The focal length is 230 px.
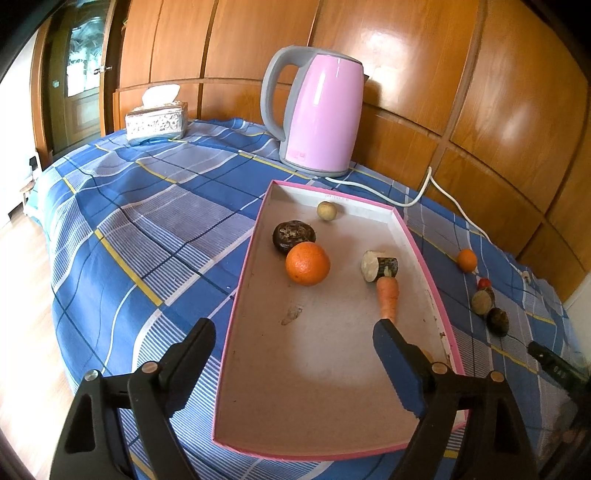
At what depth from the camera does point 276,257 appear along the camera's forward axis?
23.2 centimetres

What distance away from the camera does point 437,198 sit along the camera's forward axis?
0.472 meters

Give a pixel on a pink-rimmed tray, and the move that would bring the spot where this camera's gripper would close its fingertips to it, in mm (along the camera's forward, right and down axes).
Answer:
(240, 295), offset (36, -39, -5)

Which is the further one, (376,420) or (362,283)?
(362,283)

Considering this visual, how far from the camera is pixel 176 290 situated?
0.181 meters

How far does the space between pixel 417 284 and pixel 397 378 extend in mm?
184

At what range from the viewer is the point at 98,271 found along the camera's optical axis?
0.176m

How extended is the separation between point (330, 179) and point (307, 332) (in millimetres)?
310

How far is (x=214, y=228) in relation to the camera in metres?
0.254

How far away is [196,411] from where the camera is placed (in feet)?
0.407

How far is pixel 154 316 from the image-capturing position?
159 millimetres

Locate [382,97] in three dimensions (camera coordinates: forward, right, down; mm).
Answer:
(412, 212, -382)

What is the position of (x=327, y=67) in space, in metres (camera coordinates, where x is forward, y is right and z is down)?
(0.275, 0.056, -0.314)

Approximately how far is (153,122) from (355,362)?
0.661 meters

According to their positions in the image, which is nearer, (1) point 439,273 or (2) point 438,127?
(1) point 439,273

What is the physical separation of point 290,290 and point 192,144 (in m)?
0.458

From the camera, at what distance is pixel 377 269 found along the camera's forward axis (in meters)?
0.209

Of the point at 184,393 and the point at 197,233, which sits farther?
the point at 197,233
